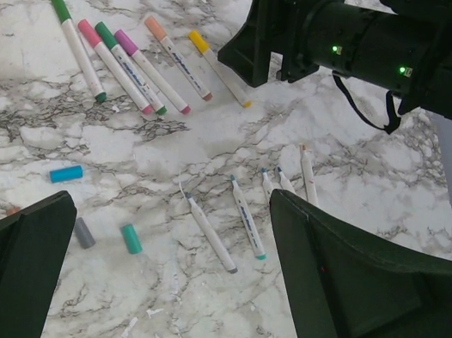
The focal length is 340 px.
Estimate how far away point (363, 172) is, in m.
0.543
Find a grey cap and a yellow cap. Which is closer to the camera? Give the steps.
Grey cap: pixel (82, 232), depth ≈ 33.3 cm
Yellow cap: pixel (200, 44), depth ≈ 43.1 cm
Depths: 33.3 < 43.1
Answer: grey cap
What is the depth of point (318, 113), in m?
0.518
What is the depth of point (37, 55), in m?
0.346
